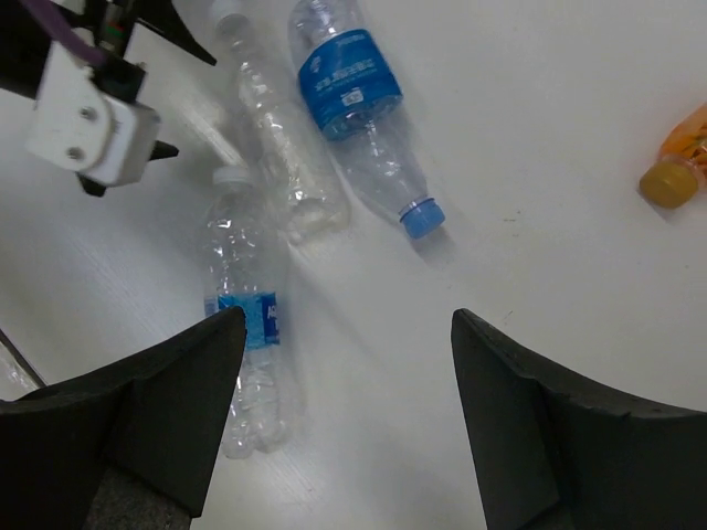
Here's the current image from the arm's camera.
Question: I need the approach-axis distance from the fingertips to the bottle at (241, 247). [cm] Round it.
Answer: 17 centimeters.

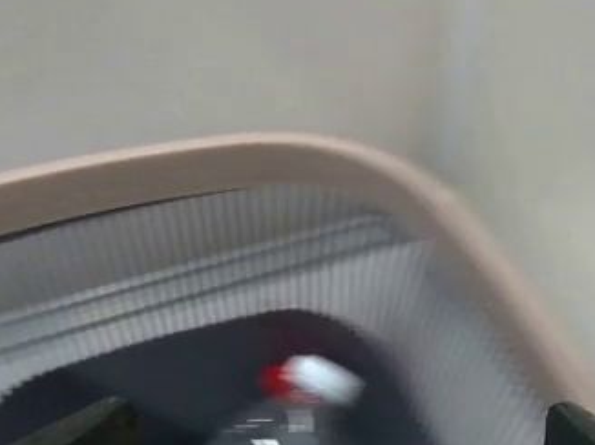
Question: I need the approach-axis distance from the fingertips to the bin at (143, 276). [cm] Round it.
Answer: 15 centimeters.

